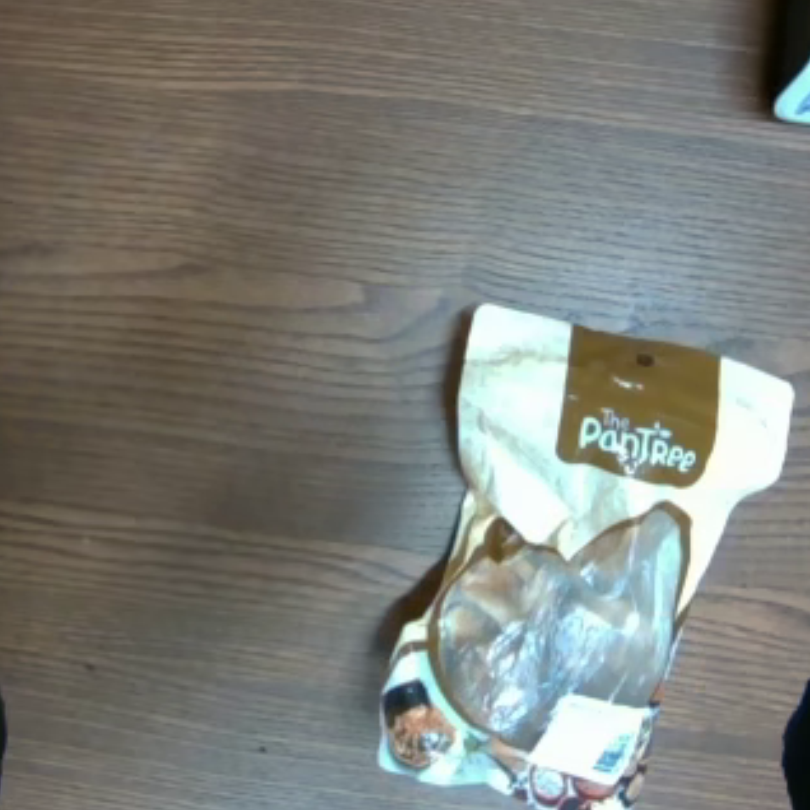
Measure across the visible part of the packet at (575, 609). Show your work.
Physical span ≈ 21.2 cm
Endpoints: (529, 803), (639, 342)
Span in pixels = √((639 - 529)² + (803 - 342)²) = 474 px
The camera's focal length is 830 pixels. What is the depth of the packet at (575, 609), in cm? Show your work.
Depth = focal length × physical span / span in pixels = 830 × 21.2 / 474 = 37.1 cm
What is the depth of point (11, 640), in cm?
39.6
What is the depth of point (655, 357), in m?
0.364
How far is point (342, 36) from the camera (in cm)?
39.0
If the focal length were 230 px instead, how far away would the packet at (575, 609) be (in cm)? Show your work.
Depth = focal length × physical span / span in pixels = 230 × 21.2 / 474 = 10.3 cm
